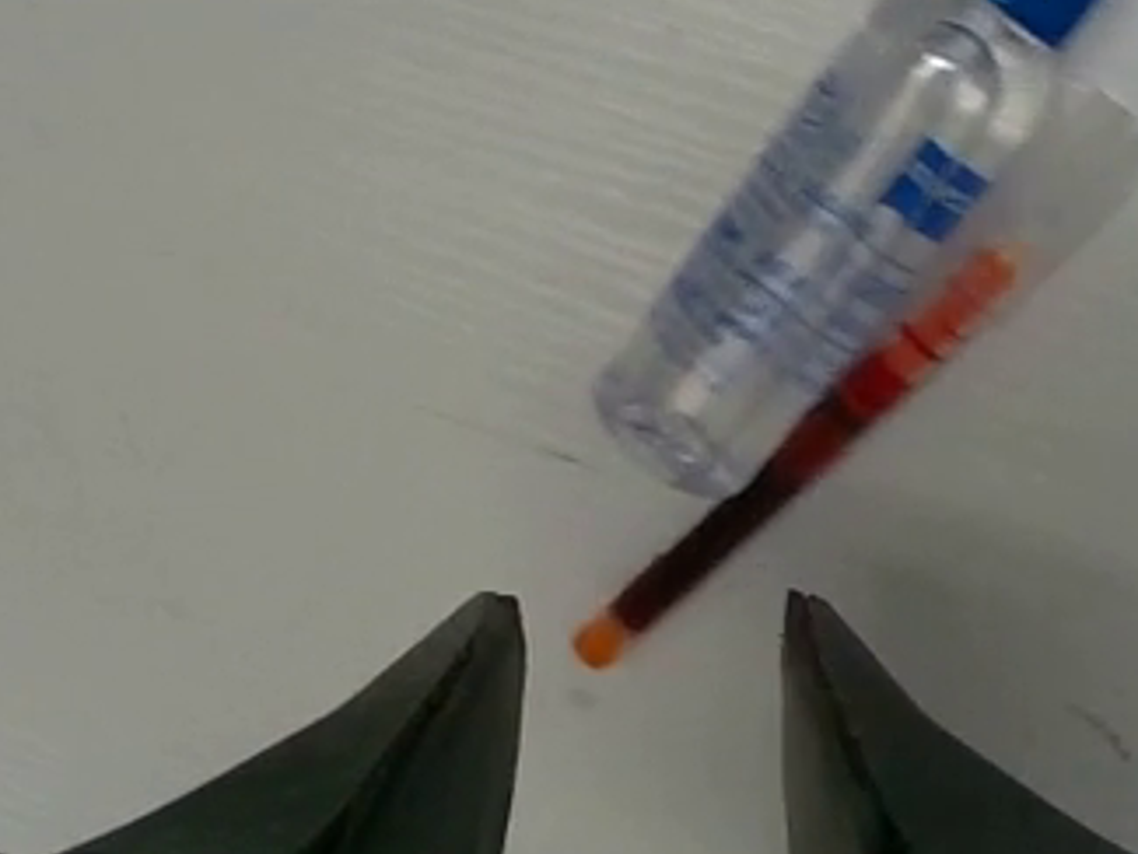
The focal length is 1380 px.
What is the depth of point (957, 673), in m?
0.26
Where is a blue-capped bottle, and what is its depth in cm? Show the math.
Position in the image: (936, 92)
Edge pixels: (842, 52), (998, 166)
Span in the image = √((998 − 842)² + (166 − 52)²) = 193 px
Actual span ≈ 3.0 cm
Depth = focal length × actual span / span in the image = 1380 × 3.0 / 193 = 21.5 cm
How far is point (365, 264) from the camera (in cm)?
25.8
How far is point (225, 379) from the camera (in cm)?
27.5
